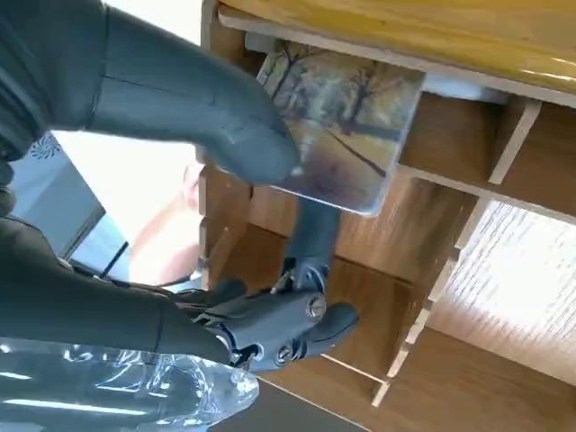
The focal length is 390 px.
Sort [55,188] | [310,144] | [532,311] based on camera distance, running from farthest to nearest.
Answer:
[55,188] → [532,311] → [310,144]

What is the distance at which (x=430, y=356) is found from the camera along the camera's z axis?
0.216 m

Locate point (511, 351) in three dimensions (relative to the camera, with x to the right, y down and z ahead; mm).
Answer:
(121, 73, 211)

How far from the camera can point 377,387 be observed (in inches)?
7.62

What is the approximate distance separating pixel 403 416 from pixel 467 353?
0.054m

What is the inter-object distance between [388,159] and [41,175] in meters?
1.189

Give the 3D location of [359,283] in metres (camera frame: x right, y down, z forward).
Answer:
(0.038, 0.036, 0.211)

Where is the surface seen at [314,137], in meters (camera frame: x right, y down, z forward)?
(0.009, -0.028, 0.137)

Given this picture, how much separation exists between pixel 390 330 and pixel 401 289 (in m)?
0.025

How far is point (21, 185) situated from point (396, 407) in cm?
116.7

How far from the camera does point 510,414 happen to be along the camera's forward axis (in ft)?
0.656

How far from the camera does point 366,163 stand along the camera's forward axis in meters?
0.131

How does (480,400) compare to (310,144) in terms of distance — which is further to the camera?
(480,400)

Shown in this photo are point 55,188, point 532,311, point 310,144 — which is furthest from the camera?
point 55,188

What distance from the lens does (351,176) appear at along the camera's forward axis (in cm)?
13.2

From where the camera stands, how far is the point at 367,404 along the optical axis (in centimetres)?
19.8

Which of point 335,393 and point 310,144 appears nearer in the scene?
point 310,144

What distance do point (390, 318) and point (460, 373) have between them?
0.181 feet

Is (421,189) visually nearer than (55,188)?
Yes

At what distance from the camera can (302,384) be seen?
0.203 metres

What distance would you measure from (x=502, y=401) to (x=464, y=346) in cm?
3.1

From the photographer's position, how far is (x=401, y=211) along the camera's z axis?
18.5 centimetres

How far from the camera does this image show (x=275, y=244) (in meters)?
0.225
